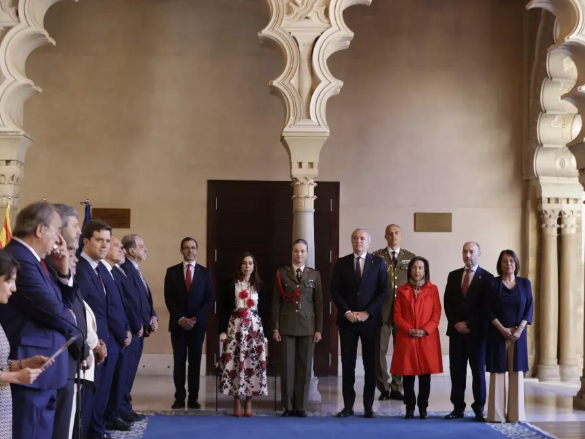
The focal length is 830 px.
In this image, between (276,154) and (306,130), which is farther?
(276,154)

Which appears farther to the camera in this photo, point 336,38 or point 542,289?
point 542,289

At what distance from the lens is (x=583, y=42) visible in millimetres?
8344

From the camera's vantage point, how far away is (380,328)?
797 cm

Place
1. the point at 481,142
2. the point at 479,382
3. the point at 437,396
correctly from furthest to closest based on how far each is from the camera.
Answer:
1. the point at 481,142
2. the point at 437,396
3. the point at 479,382

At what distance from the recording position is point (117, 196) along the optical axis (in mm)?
10573

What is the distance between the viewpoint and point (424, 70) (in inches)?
429

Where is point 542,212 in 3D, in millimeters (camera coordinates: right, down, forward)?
(3231, -92, 10734)

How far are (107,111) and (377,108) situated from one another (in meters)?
3.48

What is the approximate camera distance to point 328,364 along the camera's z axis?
10.6 m

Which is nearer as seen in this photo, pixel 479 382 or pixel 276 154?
pixel 479 382

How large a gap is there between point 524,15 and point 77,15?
19.1ft

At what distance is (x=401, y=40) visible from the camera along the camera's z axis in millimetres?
10890

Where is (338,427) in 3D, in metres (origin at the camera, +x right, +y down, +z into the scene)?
(0.41, 1.82, 7.27)

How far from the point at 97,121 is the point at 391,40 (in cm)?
395

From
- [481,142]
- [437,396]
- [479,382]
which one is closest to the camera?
[479,382]

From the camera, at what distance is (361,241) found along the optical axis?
789cm

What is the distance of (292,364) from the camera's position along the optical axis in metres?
7.86

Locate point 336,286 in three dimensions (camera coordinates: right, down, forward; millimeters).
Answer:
(427, 648, 7987)

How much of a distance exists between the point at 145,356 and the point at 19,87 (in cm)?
386

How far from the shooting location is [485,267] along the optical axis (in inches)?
425

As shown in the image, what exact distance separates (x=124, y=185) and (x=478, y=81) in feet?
15.8

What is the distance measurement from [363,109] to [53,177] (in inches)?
160
